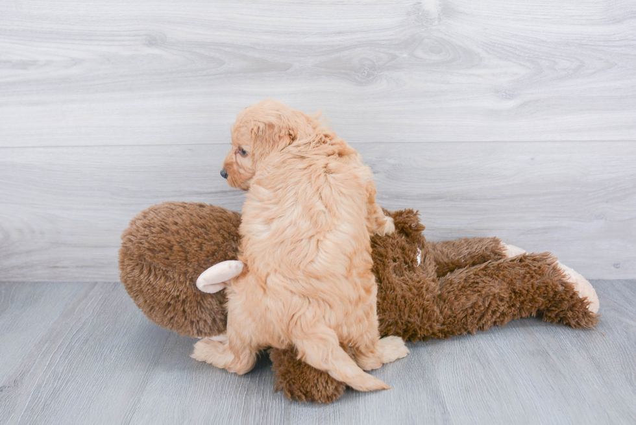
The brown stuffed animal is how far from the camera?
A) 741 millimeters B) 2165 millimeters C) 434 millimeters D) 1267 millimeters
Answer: A) 741 millimeters
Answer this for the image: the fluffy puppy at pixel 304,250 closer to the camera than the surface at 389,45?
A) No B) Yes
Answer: B) Yes
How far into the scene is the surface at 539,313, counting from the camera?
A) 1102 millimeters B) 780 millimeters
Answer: B) 780 millimeters
